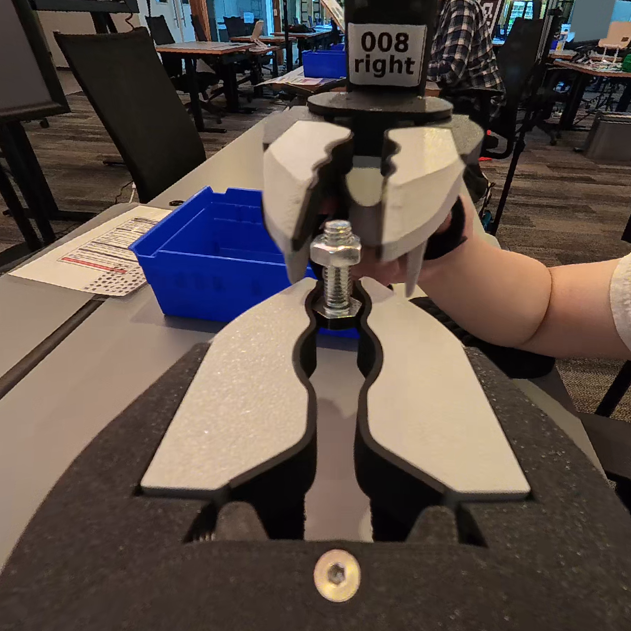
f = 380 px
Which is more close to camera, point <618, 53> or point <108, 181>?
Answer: point <108, 181>
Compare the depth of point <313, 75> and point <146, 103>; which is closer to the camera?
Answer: point <146, 103>
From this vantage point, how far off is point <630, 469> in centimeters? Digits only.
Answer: 44
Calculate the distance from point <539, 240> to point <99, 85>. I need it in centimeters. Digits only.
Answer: 227
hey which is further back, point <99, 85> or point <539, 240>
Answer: point <539, 240>
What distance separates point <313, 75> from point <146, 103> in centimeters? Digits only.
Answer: 94
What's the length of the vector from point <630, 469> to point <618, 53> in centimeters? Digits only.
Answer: 550
